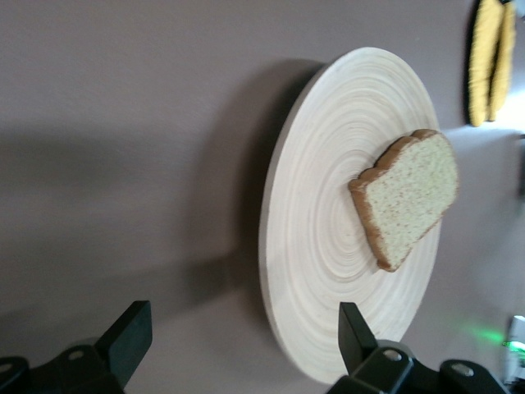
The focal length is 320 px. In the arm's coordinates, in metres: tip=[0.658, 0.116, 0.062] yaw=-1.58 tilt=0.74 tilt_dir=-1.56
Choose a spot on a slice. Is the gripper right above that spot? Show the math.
Slice: pixel (402, 196)
Spot straight below the gripper: (185, 289)
Gap right in the image ~ 0.233 m
Gap up in the image ~ 0.051 m
Image right, in the arm's axes = (cos(yaw), sin(yaw)) = (cos(-1.58), sin(-1.58)) = (-0.009, -1.000)
Image up, in the arm's axes = (-sin(yaw), cos(yaw)) = (1.000, -0.009)
Move = gap right * image right + gap up * image up = 0.233 * (-0.009, -1.000) + 0.051 * (1.000, -0.009) = (0.049, -0.233) m
Target = tip + move = (0.658, 0.116) + (0.049, -0.233) = (0.707, -0.117) m
Length of the move = sqrt(0.049**2 + (-0.233)**2) = 0.238 m
Lined up (within 0.02 m)? 0.238 >= 0.02, so no
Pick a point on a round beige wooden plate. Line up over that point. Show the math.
Round beige wooden plate: pixel (367, 100)
Spot straight below the gripper: (185, 289)
Gap right in the image ~ 0.174 m
Gap up in the image ~ 0.144 m
Image right, in the arm's axes = (cos(yaw), sin(yaw)) = (cos(-1.58), sin(-1.58)) = (-0.009, -1.000)
Image up, in the arm's axes = (-sin(yaw), cos(yaw)) = (1.000, -0.009)
Move = gap right * image right + gap up * image up = 0.174 * (-0.009, -1.000) + 0.144 * (1.000, -0.009) = (0.142, -0.175) m
Target = tip + move = (0.658, 0.116) + (0.142, -0.175) = (0.800, -0.059) m
Length of the move = sqrt(0.142**2 + (-0.175)**2) = 0.225 m
Lined up to begin with (within 0.02 m)? 0.225 >= 0.02, so no
